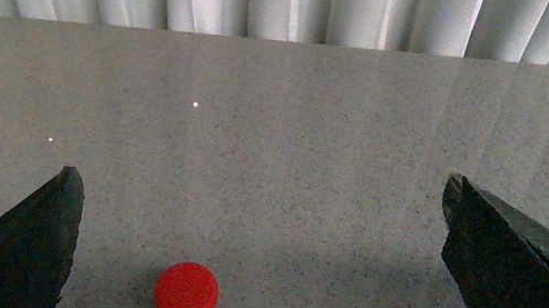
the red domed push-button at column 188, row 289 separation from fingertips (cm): 18.9
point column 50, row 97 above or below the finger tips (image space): above
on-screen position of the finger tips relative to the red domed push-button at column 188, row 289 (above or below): above
